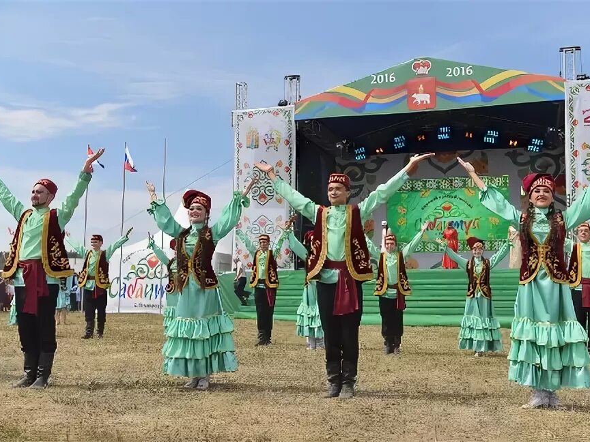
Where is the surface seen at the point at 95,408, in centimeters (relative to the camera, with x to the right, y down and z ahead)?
(-148, 140, 504)

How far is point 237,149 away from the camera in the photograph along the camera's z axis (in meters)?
19.1

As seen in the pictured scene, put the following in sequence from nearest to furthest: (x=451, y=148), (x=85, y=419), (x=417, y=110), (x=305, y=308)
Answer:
1. (x=85, y=419)
2. (x=305, y=308)
3. (x=417, y=110)
4. (x=451, y=148)

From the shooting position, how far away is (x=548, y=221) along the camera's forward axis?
16.5ft

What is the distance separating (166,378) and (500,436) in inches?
141

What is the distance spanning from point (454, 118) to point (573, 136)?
382cm

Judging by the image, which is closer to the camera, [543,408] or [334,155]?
[543,408]

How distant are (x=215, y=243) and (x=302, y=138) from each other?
1386 cm

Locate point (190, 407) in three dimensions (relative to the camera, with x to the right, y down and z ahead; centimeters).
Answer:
(-78, 140, 505)

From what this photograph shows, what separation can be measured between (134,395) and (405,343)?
620 cm

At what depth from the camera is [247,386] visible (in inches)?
243

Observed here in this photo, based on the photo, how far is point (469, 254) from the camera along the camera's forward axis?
2208cm

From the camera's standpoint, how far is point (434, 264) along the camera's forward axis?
22.1 metres

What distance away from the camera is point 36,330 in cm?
611

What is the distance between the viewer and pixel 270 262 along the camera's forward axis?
11233mm

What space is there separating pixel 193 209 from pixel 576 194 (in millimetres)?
12528

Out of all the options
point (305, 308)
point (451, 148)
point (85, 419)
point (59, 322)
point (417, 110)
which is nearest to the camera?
point (85, 419)

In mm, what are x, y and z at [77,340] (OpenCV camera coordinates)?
(-3539, 1939, 11032)

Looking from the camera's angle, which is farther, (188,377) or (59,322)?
(59,322)

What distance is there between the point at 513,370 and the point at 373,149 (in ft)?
55.8

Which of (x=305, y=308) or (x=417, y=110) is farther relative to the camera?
(x=417, y=110)

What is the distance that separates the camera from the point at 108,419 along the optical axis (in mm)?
4666

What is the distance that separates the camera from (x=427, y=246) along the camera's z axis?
72.4ft
